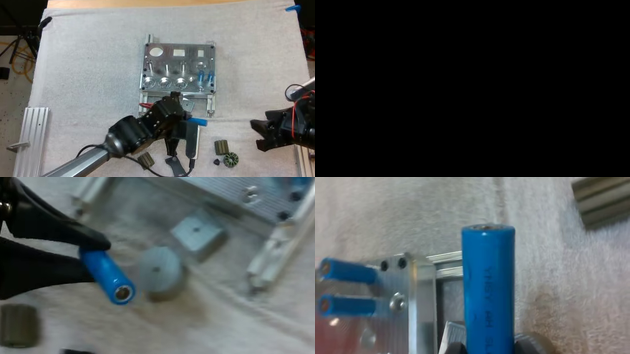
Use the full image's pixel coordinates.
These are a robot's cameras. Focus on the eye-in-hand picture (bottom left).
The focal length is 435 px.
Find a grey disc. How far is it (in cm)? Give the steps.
Position in the image: (159, 272)
Edge pixels: (160, 247), (164, 299)
Span in pixels = sqrt((164 - 160)^2 + (299 - 247)^2) = 52 px
Actual span ≈ 5.4 cm
Distance from the camera = focal length * actual span / span in pixels = 435 * 5.4 / 52 = 45.2 cm
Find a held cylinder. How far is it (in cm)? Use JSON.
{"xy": [108, 276], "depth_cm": 29.4}
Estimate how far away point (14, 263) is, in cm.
29.6
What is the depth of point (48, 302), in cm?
48.8
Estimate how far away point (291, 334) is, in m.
0.404
